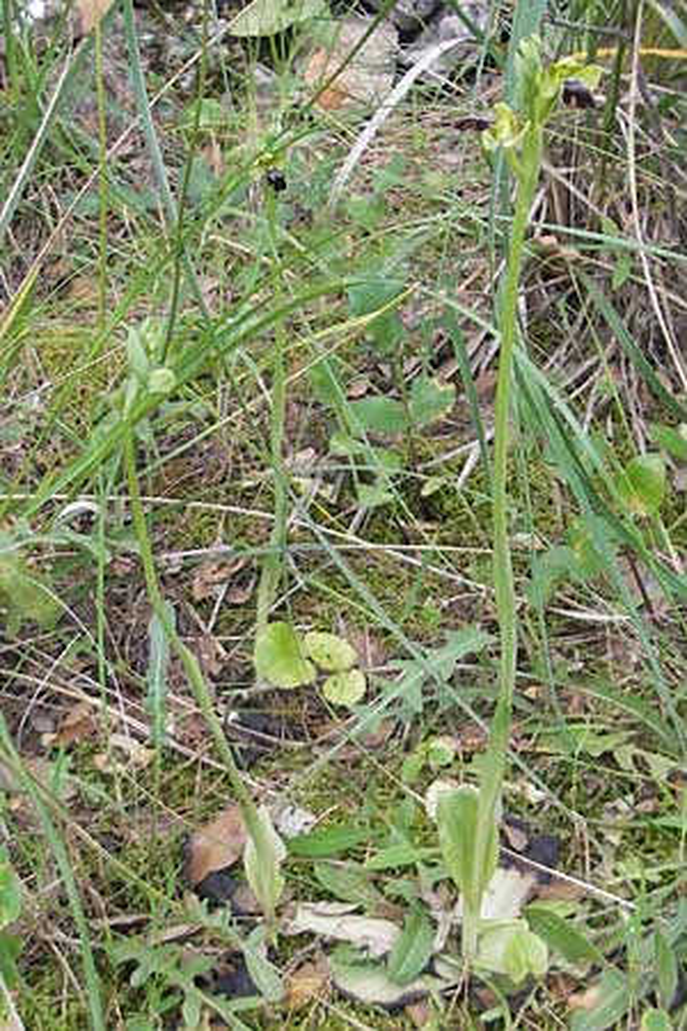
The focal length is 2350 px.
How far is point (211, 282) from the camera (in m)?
0.758
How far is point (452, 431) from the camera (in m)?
0.720
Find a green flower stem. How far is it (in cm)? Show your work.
Pixel: (498, 530)
Edge pixels: (470, 956), (532, 124)
Size in pixels = sqrt((532 - 470)^2 + (956 - 124)^2) = 834 px
Physical size ≈ 19.5 cm
Distance = focal length * physical size / size in pixels = 2350 * 19.5 / 834 = 54.9 cm
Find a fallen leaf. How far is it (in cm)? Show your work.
Pixel: (344, 926)
Edge pixels: (294, 915), (395, 940)
Size in pixels = sqrt((395 - 294)^2 + (940 - 915)^2) = 104 px
Physical size ≈ 2.6 cm
Distance = focal length * physical size / size in pixels = 2350 * 2.6 / 104 = 58.8 cm
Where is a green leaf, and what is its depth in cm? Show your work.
Pixel: (159, 677)
Edge pixels: (156, 745), (166, 603)
Size in pixels = sqrt((166 - 156)^2 + (745 - 603)^2) = 142 px
Physical size ≈ 3.6 cm
Distance = focal length * physical size / size in pixels = 2350 * 3.6 / 142 = 59.6 cm
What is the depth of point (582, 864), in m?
0.603
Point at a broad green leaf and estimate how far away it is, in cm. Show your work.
Pixel: (466, 841)
Edge pixels: (454, 789), (477, 908)
Size in pixels = sqrt((477 - 454)^2 + (908 - 789)^2) = 121 px
Physical size ≈ 2.9 cm
Distance = focal length * physical size / size in pixels = 2350 * 2.9 / 121 = 56.3 cm
